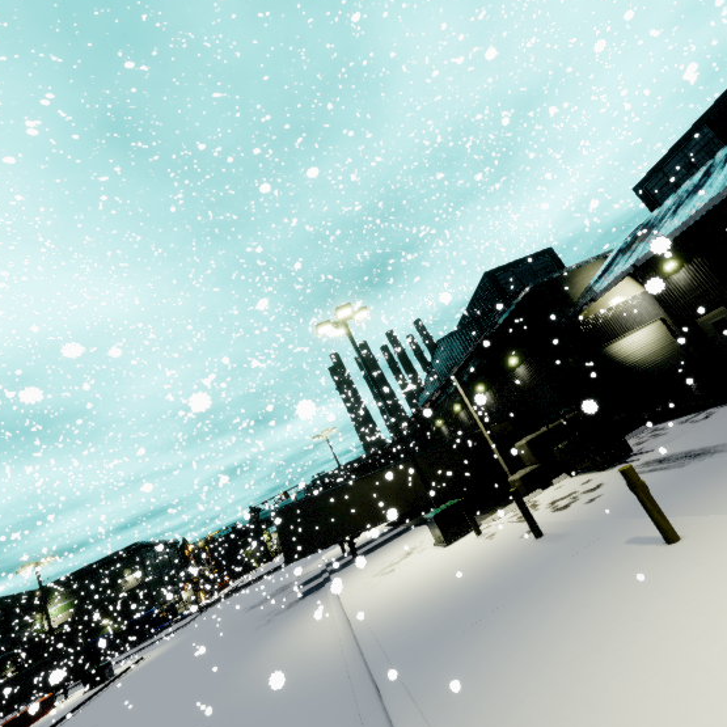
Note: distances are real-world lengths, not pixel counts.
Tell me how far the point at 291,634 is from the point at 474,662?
37.1 ft

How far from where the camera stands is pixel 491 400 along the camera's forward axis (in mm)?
27719

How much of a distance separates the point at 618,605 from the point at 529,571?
2846mm

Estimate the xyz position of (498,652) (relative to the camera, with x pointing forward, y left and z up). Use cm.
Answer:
(555, -181, -385)

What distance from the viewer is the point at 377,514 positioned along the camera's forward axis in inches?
918

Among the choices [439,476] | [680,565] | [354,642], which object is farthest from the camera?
[439,476]

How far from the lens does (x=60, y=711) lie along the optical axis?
26078 millimetres

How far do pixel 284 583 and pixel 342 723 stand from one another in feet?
102

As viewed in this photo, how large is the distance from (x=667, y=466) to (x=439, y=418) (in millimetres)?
27337

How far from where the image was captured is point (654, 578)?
527cm

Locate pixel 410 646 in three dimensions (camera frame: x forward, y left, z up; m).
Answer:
(7.39, -0.85, -4.96)

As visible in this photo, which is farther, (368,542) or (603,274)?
(368,542)

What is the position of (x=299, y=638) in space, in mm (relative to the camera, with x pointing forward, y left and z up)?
(13639, 2003, -8792)

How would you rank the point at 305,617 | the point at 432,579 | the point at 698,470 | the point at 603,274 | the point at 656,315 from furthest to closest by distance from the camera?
1. the point at 656,315
2. the point at 603,274
3. the point at 305,617
4. the point at 432,579
5. the point at 698,470

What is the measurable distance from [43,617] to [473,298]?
3551 inches

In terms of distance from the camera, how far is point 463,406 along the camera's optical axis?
3207 cm

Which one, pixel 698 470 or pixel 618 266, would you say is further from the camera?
pixel 618 266

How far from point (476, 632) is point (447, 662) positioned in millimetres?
726

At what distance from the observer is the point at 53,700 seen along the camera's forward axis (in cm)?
3001

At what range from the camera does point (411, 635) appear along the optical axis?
7.85 metres

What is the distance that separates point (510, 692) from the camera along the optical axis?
4.61m

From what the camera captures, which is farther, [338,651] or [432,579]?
[432,579]

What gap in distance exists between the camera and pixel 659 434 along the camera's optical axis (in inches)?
565
